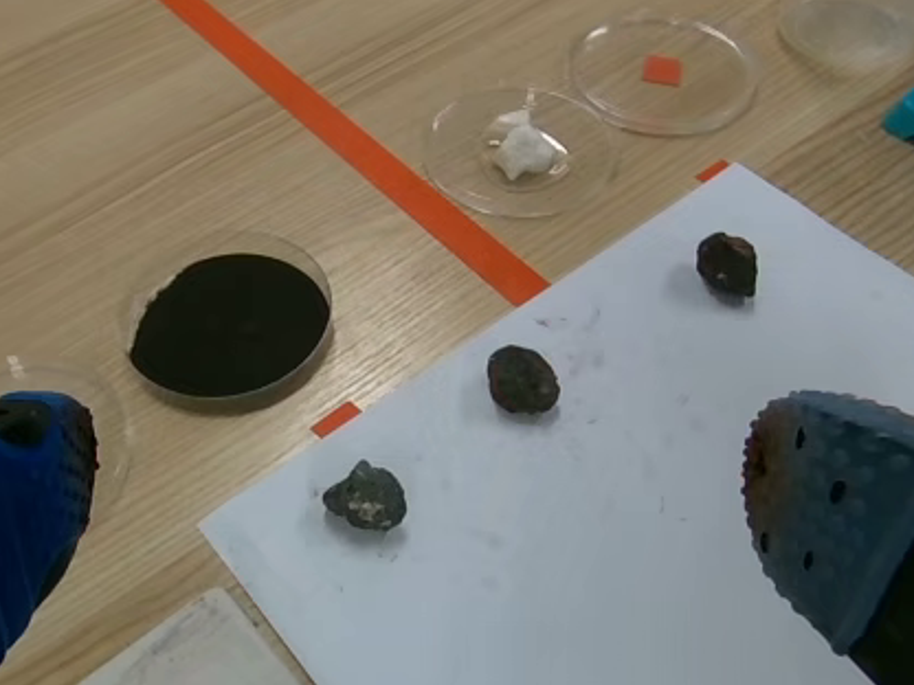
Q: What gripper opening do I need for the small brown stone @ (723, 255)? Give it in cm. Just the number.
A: 2
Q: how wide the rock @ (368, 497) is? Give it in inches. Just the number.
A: 1
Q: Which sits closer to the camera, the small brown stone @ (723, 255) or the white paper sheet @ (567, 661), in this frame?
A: white paper sheet
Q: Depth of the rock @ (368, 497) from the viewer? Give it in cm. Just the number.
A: 30
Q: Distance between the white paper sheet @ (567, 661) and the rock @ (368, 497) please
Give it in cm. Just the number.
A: 9
